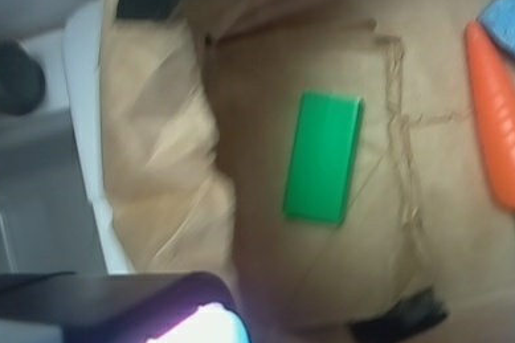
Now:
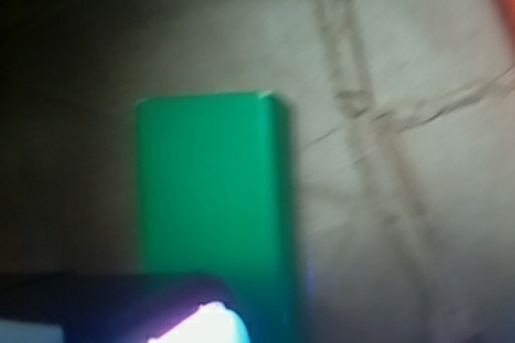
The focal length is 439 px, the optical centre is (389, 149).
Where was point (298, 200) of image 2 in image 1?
[358, 145]
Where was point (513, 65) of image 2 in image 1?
[468, 107]
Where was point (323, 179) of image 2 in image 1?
[371, 139]
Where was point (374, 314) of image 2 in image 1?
[380, 202]
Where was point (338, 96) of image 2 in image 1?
[386, 103]
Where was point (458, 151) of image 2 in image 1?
[434, 140]
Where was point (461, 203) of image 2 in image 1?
[429, 163]
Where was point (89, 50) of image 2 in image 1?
[275, 54]
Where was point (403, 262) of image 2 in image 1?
[398, 183]
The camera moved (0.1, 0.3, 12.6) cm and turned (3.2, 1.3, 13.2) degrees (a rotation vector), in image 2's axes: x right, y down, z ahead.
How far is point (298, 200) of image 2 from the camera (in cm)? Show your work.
In image 1: (358, 145)
Lens distortion: small
Without the rotation = (358, 145) rotated by (-3.2, -1.3, -13.2) degrees = (351, 178)
Shift in x = 351 - 298 = 53 px
Pixels from centre = 351 - 389 = -38 px
Depth = (focal length * move right - pixels from centre * move ahead) / shift = (439 * 0.1 - (-38) * 12.6) / 53 = (43.9 - (-478.8)) / 53 = 522.7 / 53 = 9.9 cm
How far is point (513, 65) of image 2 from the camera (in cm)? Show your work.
In image 1: (468, 107)
Lens distortion: small
Without the rotation = (468, 107) rotated by (-3.2, -1.3, -13.2) degrees = (449, 116)
Shift in x = 449 - 513 = -64 px
Pixels from centre = 449 - 389 = 60 px
Depth = (focal length * move right - pixels from centre * move ahead) / shift = (439 * 0.1 - 60 * 12.6) / (-64) = (43.9 - 756) / (-64) = -712.1 / (-64) = 11.1 cm
